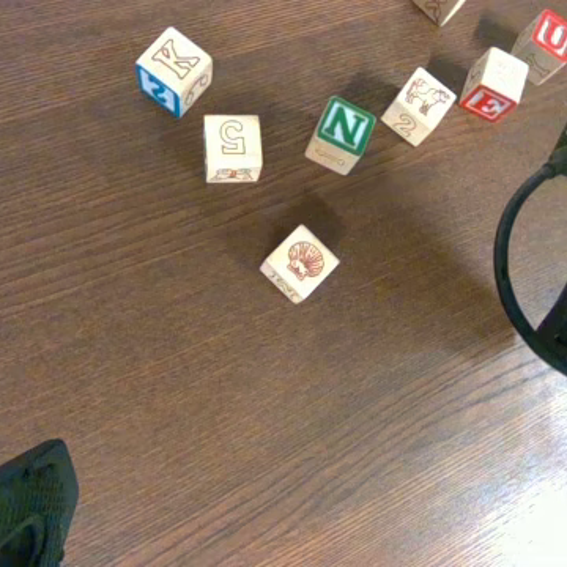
> how far left right up down to get on the pale-lettered block at pixel (175, 63)
left by 8.5 centimeters; up by 5.8 centimeters
> How far from the camera would you say the pale-lettered block at pixel (175, 63) is?
28.1 centimeters
